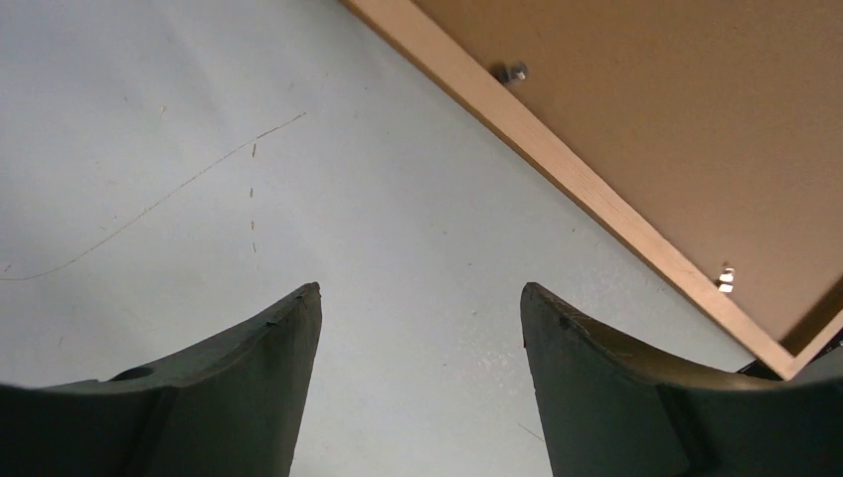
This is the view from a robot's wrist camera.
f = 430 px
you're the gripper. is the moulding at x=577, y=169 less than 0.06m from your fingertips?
no
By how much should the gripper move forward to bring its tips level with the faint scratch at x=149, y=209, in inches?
1.9in
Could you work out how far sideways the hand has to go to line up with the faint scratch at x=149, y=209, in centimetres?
left: 11.9cm
